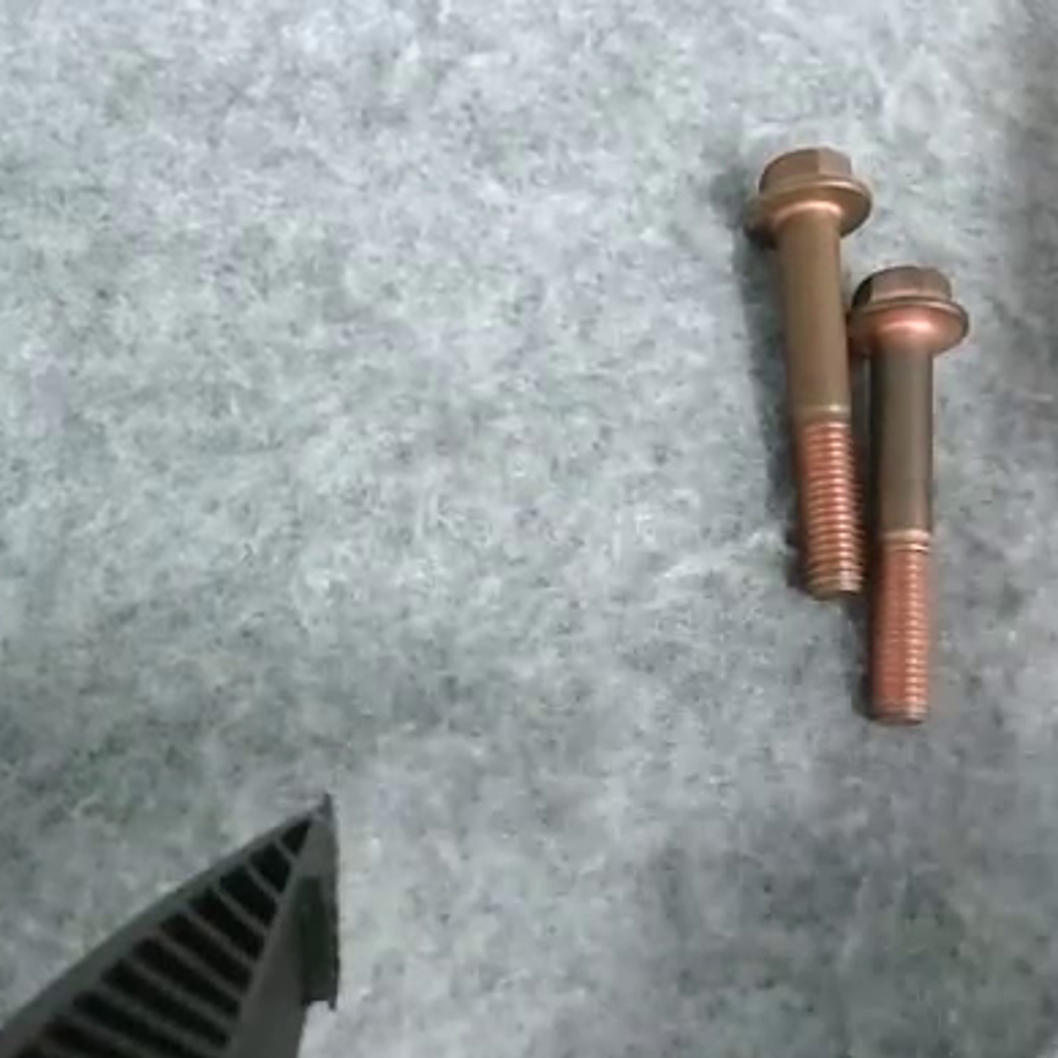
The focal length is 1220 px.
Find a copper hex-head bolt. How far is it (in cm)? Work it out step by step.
Position in the image: (811, 202)
Opposite edges: (801, 531), (810, 150)
Apparent size = √((810 − 801)² + (531 − 150)²) = 381 px
Physical size ≈ 6.6 cm
Distance = focal length × physical size ÷ apparent size = 1220 × 6.6 ÷ 381 = 21.1 cm
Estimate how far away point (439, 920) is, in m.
0.17
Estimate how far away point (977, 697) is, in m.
0.20
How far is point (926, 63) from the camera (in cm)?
24.8
